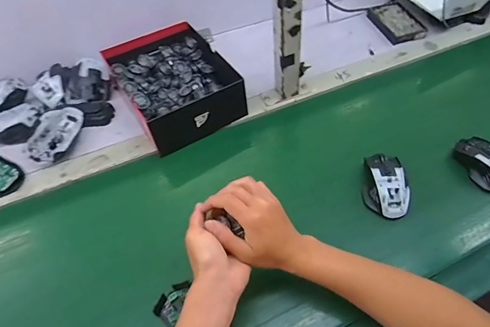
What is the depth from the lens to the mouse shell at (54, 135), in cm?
65.9
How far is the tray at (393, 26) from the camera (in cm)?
90.2
